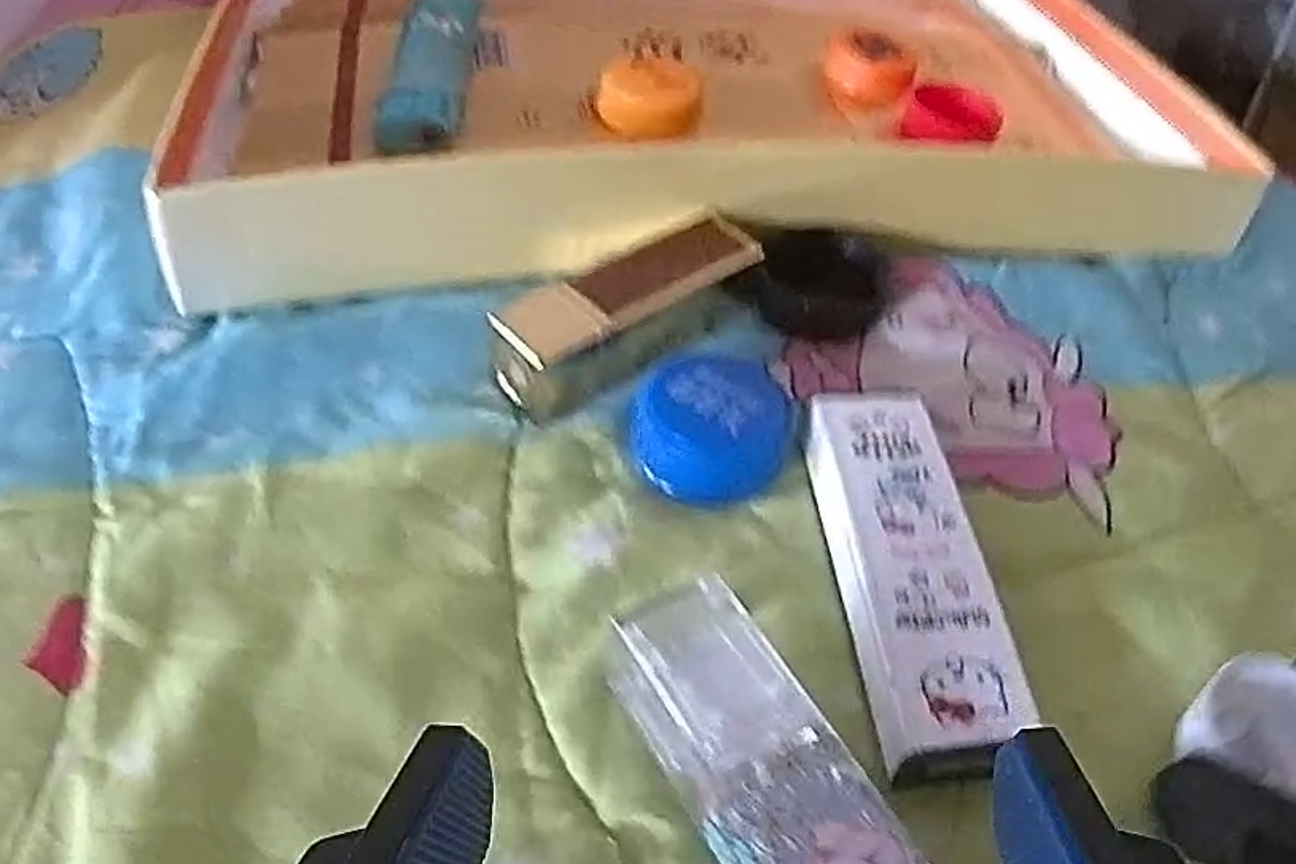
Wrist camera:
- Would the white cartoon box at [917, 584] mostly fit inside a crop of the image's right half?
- Yes
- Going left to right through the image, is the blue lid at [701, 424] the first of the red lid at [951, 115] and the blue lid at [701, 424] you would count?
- Yes
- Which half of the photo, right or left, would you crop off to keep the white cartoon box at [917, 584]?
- Left
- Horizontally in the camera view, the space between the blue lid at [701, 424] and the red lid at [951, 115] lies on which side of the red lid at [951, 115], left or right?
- Left
